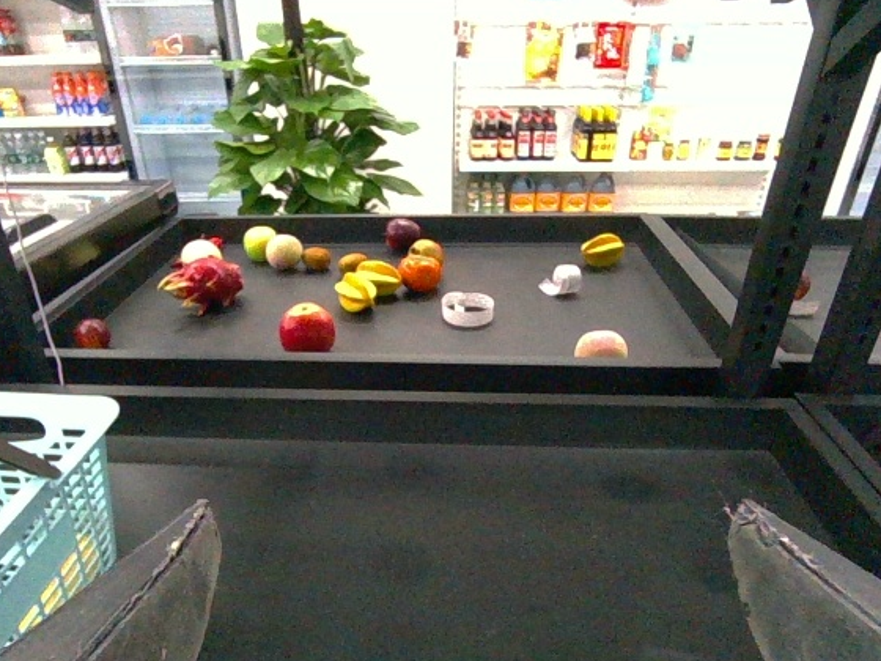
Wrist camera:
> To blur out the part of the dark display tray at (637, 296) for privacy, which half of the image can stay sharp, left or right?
Left.
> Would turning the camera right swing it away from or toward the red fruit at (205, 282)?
Away from.
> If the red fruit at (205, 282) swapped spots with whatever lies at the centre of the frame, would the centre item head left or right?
Left.
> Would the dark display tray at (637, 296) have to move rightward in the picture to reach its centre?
No.
